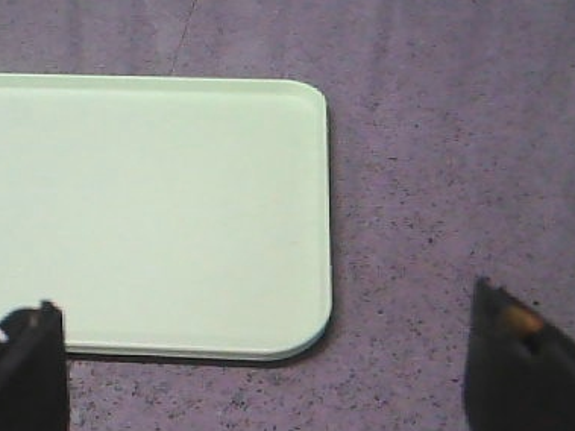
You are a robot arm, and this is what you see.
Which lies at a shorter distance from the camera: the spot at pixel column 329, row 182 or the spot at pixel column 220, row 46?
The spot at pixel column 329, row 182.
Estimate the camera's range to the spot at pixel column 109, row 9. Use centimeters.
Roughly 70.6 cm.
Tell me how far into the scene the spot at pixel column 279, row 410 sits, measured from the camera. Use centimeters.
Roughly 35.5 cm.
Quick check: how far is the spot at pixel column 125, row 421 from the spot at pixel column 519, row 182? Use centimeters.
Roughly 28.9 cm.
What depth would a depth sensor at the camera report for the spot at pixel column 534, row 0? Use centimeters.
Roughly 71.9 cm.
